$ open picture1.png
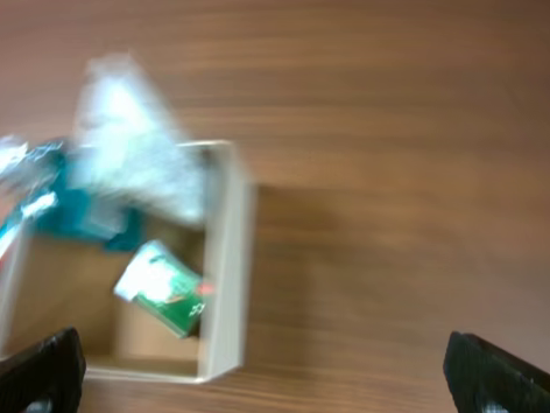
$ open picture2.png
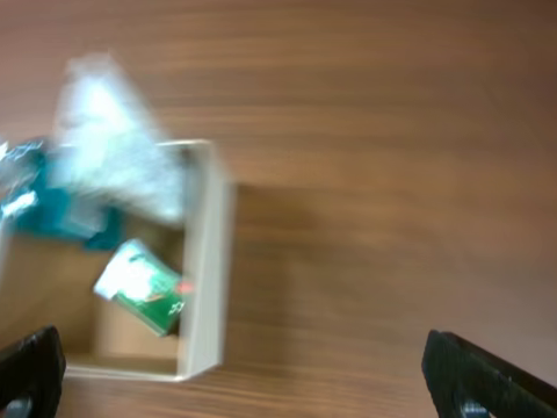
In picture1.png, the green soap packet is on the left.
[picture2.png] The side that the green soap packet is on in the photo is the left.
